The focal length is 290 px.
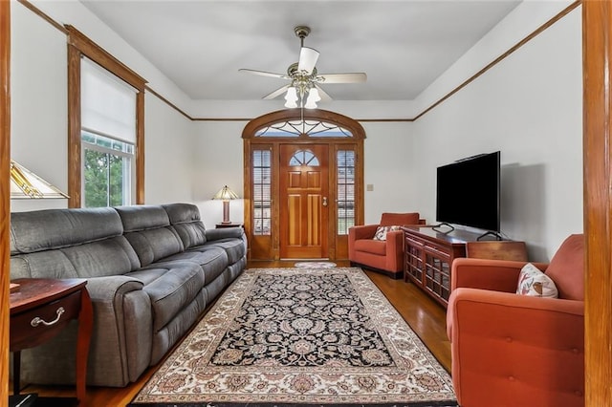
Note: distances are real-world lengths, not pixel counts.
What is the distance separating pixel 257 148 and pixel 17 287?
160 inches

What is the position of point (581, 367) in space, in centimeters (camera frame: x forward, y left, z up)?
(120, -114, -68)

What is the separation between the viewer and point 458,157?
3611 mm

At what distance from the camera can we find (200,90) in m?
4.60

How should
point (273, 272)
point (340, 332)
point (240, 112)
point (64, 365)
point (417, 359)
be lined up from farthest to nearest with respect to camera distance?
point (240, 112) → point (273, 272) → point (340, 332) → point (417, 359) → point (64, 365)

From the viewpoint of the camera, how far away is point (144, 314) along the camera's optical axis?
68.4 inches

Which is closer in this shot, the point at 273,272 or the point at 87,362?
the point at 87,362

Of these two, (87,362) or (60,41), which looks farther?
(60,41)

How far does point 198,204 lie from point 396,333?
393 cm

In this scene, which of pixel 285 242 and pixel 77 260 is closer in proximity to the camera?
pixel 77 260

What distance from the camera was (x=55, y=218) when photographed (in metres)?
1.96

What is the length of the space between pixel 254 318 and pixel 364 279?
68.5 inches

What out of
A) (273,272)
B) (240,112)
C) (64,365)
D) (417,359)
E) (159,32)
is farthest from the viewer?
(240,112)

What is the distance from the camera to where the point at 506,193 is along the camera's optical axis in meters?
2.77

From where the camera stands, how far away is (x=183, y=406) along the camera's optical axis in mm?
1522

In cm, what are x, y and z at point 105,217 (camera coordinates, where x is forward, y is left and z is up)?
(244, 167, -12)

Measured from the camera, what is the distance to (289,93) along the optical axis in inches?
125

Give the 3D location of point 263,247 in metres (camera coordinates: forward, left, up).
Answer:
(5.17, 0.75, -0.79)

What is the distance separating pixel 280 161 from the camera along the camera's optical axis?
5.16m

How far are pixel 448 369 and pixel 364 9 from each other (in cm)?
291

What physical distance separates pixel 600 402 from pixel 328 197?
15.0 ft

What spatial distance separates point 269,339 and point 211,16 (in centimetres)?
288

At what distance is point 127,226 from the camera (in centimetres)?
273
